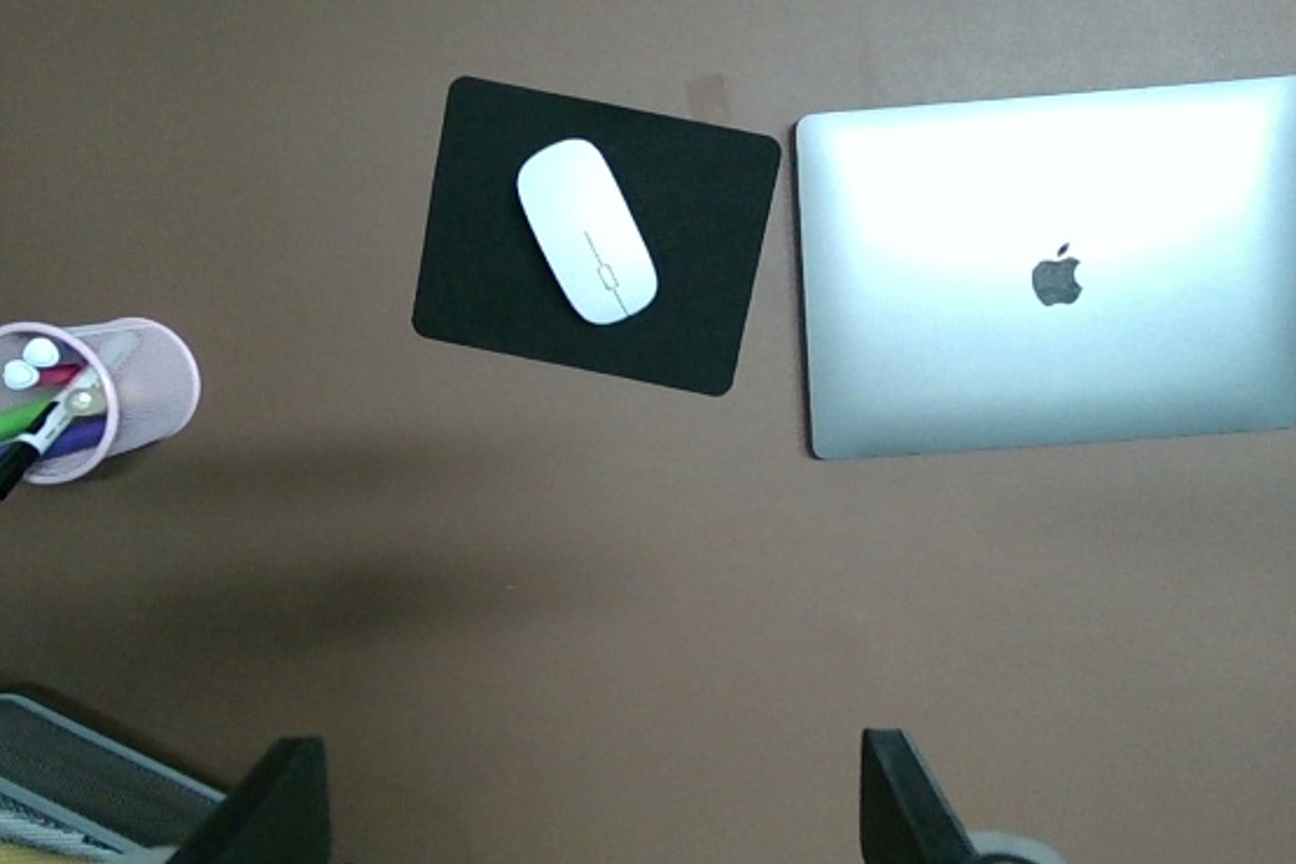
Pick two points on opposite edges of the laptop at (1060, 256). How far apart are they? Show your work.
Physical span ≈ 20.8 cm
Edges: (1049, 97), (1073, 442)
Span in the image = sqrt((1073 - 1049)^2 + (442 - 97)^2) = 346 px
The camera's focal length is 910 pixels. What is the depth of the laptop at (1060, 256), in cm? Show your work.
Depth = focal length * physical span / span in the image = 910 * 20.8 / 346 = 54.7 cm
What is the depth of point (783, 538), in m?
0.584
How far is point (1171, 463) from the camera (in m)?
0.568
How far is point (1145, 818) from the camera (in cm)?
60.6
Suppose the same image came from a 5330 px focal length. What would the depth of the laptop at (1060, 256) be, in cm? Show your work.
Depth = focal length * physical span / span in the image = 5330 * 20.8 / 346 = 320.4 cm
